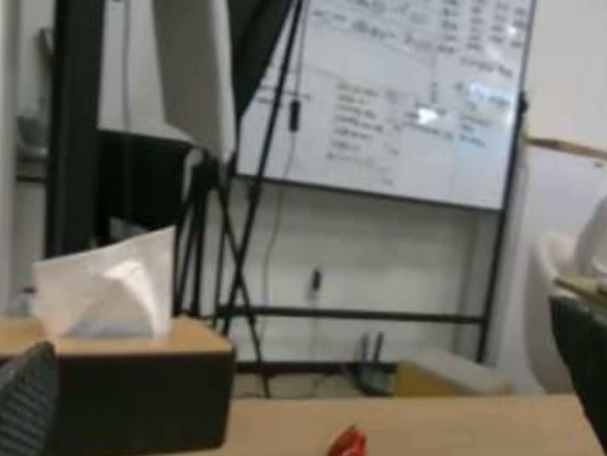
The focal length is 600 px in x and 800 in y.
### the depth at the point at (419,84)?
The point at (419,84) sits about 271.3cm away.

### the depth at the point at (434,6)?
The point at (434,6) sits about 267.4cm away.

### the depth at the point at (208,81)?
The point at (208,81) sits about 106.1cm away.

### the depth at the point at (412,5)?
The point at (412,5) sits about 263.2cm away.

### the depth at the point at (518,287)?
The point at (518,287) sits about 312.5cm away.

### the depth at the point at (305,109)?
The point at (305,109) sits about 250.3cm away.

